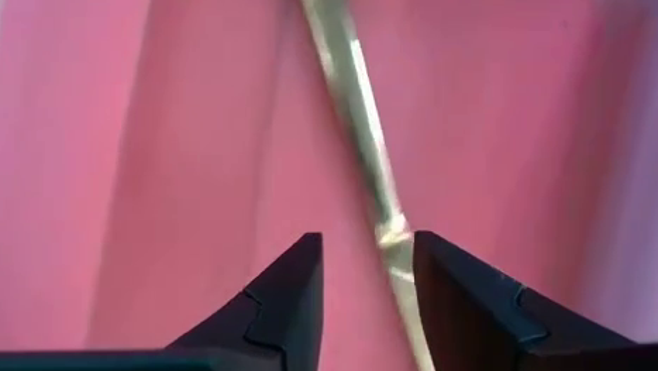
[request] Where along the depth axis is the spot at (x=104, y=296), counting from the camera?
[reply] approx. 153 millimeters
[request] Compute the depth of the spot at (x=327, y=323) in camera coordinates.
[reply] approx. 168 millimeters
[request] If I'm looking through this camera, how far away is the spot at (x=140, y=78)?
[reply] approx. 148 millimeters
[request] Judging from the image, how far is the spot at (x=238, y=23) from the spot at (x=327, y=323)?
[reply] approx. 109 millimeters
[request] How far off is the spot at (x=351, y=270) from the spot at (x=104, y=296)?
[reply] approx. 84 millimeters
